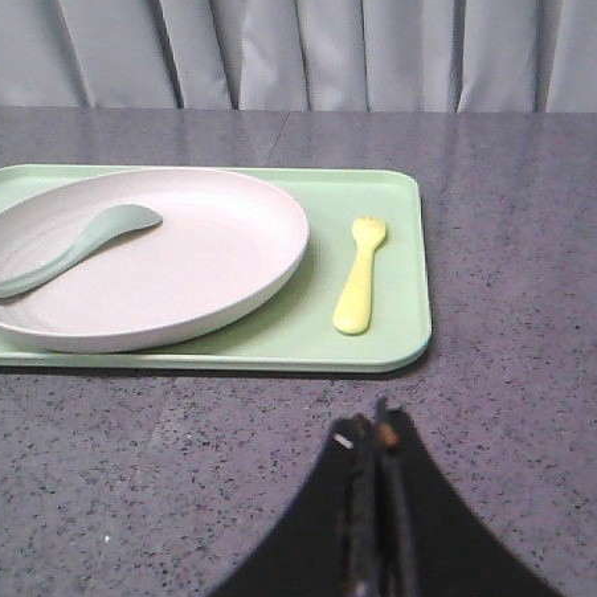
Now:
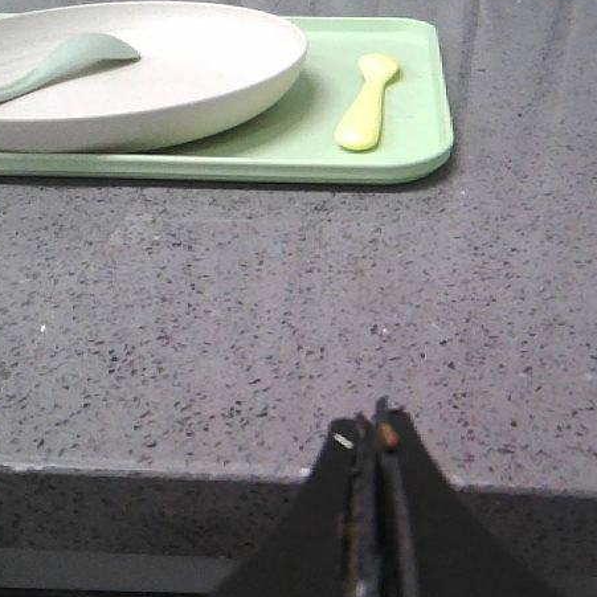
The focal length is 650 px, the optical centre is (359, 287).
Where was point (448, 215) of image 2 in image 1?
[426, 406]
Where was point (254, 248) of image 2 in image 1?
[269, 447]
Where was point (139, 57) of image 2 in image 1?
[163, 221]
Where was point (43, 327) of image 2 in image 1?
[106, 538]
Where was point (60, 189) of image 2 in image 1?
[105, 381]
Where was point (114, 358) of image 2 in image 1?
[164, 570]
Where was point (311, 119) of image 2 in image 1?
[312, 293]
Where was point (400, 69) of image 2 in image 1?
[387, 231]
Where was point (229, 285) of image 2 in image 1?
[250, 489]
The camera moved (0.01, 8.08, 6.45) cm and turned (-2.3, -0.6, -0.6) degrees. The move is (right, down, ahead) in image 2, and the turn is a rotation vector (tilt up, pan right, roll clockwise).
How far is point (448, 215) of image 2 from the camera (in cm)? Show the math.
Match in image 1: (426, 406)
Lens distortion: small
With the camera's turn undone = (426, 406) rotated by (2.3, 0.6, 0.6) degrees = (431, 380)
Parallax in y = 380 - 215 = 165 px
Pixels from centre = 380 - 287 = 93 px
Depth = (focal length * move down - pixels from centre * move ahead) / parallax = (650 * 8.08 - 93 * 6.45) / 165 = (5252 - 599.85) / 165 = 4652.15 / 165 = 28.2 cm
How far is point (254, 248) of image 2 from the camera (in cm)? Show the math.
Match in image 1: (269, 447)
Lens distortion: small
With the camera's turn undone = (269, 447) rotated by (2.3, 0.6, 0.6) degrees = (275, 418)
Parallax in y = 418 - 248 = 170 px
Pixels from centre = 418 - 287 = 131 px
Depth = (focal length * move down - pixels from centre * move ahead) / parallax = (650 * 8.08 - 131 * 6.45) / 170 = (5252 - 844.95) / 170 = 4407.05 / 170 = 25.9 cm
